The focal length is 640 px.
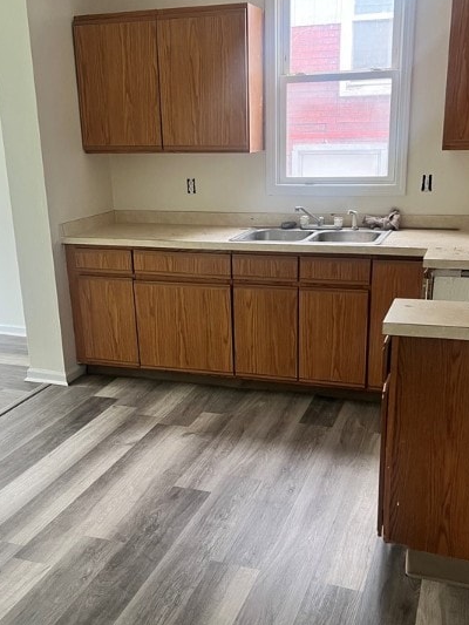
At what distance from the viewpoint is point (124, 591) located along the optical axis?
2156 mm

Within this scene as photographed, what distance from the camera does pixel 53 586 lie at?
7.16ft

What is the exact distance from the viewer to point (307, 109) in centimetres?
402

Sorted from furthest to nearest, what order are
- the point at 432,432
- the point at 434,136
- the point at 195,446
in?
the point at 434,136
the point at 195,446
the point at 432,432

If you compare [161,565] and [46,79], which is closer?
[161,565]

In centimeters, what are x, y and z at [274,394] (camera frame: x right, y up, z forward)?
(25, -50, 386)

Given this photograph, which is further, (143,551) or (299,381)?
(299,381)

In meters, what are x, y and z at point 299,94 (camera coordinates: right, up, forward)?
(0.40, 1.34, 4.01)

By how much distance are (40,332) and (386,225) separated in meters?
2.26

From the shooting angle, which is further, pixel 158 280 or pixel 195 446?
pixel 158 280

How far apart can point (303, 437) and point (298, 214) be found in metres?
1.55

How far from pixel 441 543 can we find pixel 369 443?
3.62 ft

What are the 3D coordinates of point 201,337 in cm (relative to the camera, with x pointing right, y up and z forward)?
(-20, -15, 386)

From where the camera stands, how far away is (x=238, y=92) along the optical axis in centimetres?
377

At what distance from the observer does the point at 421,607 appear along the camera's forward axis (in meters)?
2.02

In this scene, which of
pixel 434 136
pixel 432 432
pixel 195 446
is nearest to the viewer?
pixel 432 432

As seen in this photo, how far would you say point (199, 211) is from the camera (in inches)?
172

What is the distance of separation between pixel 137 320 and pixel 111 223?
894 millimetres

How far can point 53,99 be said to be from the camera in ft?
12.7

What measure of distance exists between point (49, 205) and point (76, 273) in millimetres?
445

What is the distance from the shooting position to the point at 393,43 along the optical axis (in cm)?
376

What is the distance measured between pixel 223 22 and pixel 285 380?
207 centimetres

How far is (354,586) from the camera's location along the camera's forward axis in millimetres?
2144
